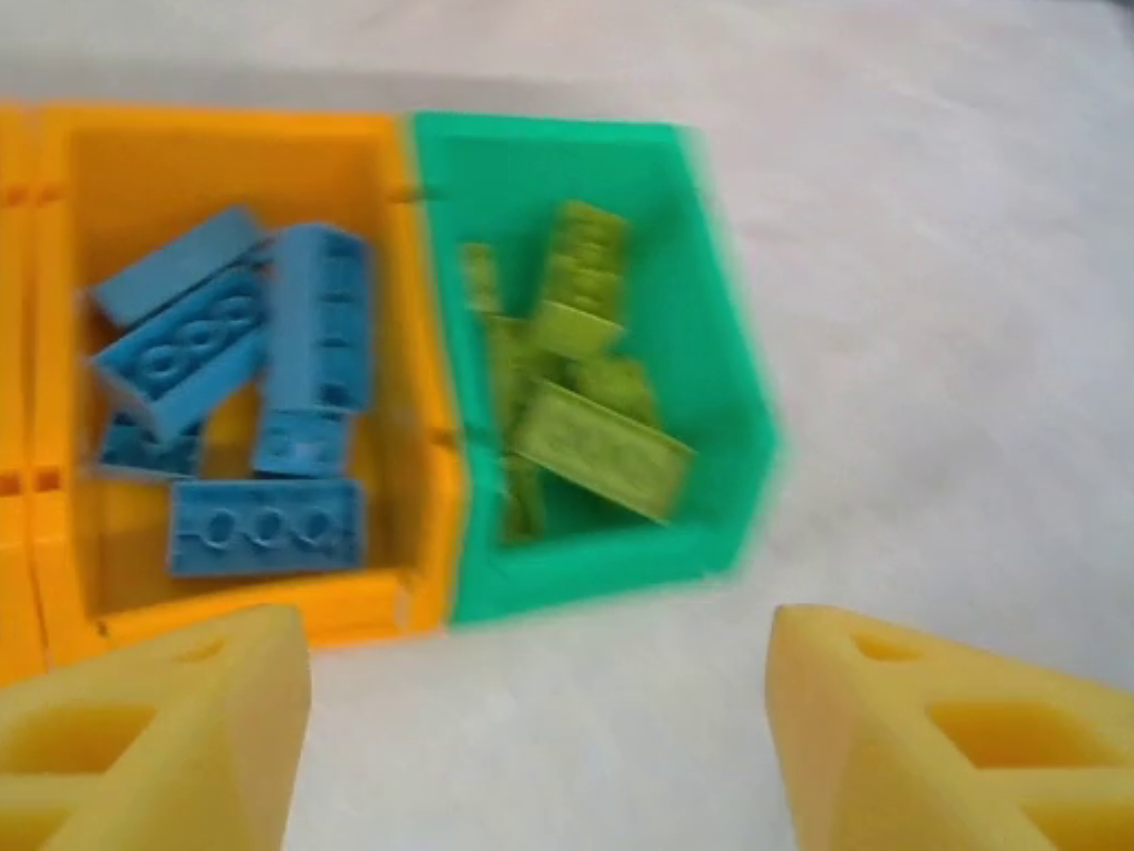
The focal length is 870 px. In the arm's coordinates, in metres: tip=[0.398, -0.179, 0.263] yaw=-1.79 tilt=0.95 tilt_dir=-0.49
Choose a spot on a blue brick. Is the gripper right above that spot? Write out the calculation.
Blue brick: pixel (237, 524)
Where the gripper would land: (291, 711)
Error right in the image ≈ -0.027 m
Error up in the image ≈ 0.057 m
Image right, in the arm's axes = (cos(yaw), sin(yaw)) = (cos(-1.79), sin(-1.79)) = (-0.217, -0.976)
Image up, in the arm's axes = (-sin(yaw), cos(yaw)) = (0.976, -0.217)
Move = error right × image right + error up × image up = -0.027 × (-0.217, -0.976) + 0.057 × (0.976, -0.217) = (0.061, 0.014) m
Target = tip + move = (0.398, -0.179) + (0.061, 0.014) = (0.459, -0.165) m
Distance to move = √(0.061² + 0.014²) = 0.063 m
Lined up (within 0.02 m)? 0.063 ≥ 0.02, so no
